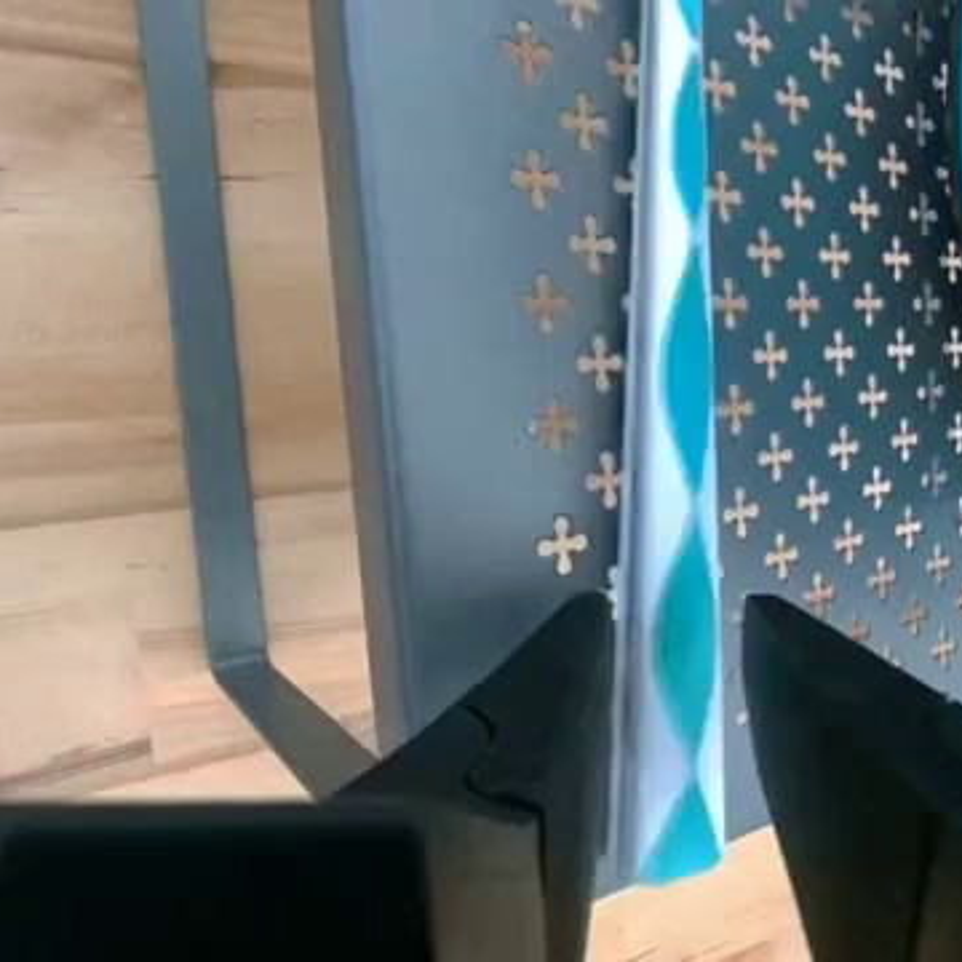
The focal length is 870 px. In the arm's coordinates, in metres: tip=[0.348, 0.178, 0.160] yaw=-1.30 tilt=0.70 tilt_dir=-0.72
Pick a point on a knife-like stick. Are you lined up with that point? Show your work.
Knife-like stick: at (672, 509)
Spot straight below the gripper: (663, 636)
Gap right in the picture: about 0.003 m
Gap up in the picture: about 0.017 m
Picture right, in the arm's axes = (cos(yaw), sin(yaw)) = (cos(-1.30), sin(-1.30)) = (0.267, -0.964)
Picture up, in the arm's axes = (-sin(yaw), cos(yaw)) = (0.964, 0.267)
Move = gap right * picture right + gap up * picture up = 0.003 * (0.267, -0.964) + 0.017 * (0.964, 0.267) = (0.017, 0.002) m
New position = tip + move = (0.348, 0.178) + (0.017, 0.002) = (0.365, 0.180) m
Length of the move = sqrt(0.017^2 + 0.002^2) = 0.017 m
Lined up (within 0.02 m)? 0.017 < 0.02, so yes
